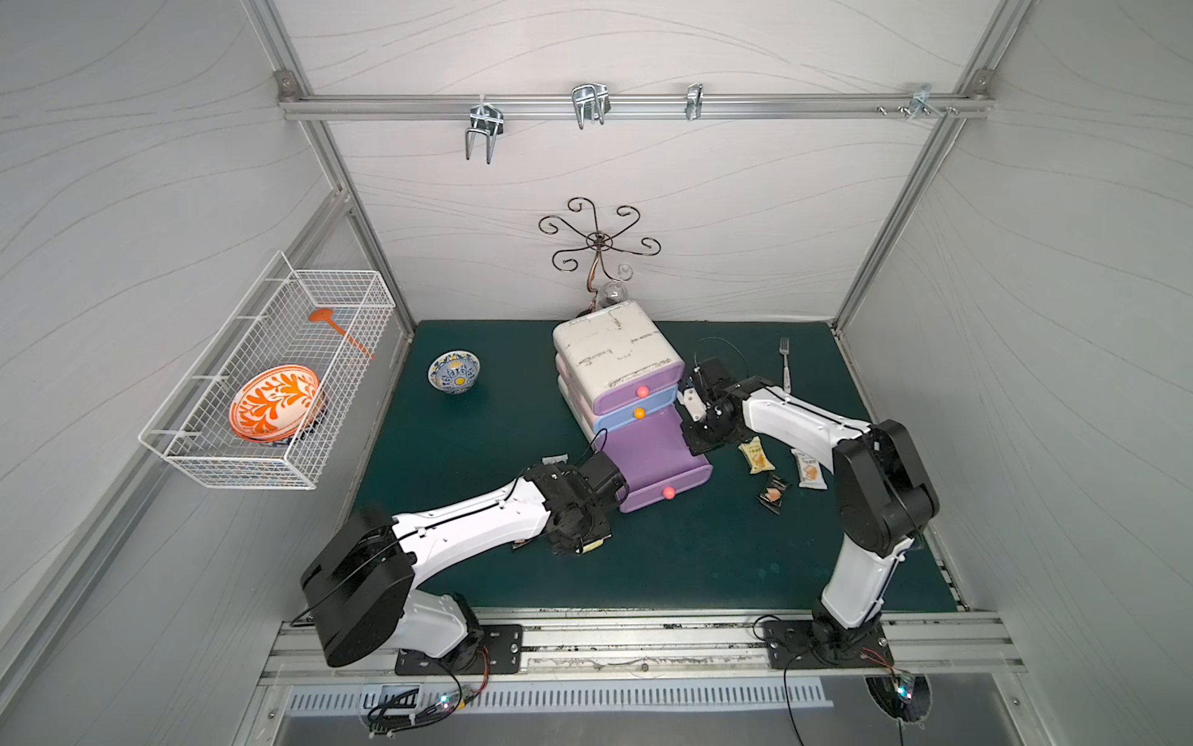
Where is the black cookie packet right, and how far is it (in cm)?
(772, 497), 91.0 cm
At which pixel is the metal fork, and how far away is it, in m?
(785, 345), 1.197 m
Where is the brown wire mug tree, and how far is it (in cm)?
(603, 245), 94.3 cm
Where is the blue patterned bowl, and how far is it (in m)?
(453, 372), 1.103 m
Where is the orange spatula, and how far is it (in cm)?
(323, 314), 79.4 cm
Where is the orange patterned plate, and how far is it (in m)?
(280, 401), 0.652 m
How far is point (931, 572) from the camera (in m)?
0.848
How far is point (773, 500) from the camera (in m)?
0.901
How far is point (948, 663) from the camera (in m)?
0.748
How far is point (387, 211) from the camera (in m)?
0.996
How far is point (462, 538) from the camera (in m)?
0.480
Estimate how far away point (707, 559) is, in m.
0.851
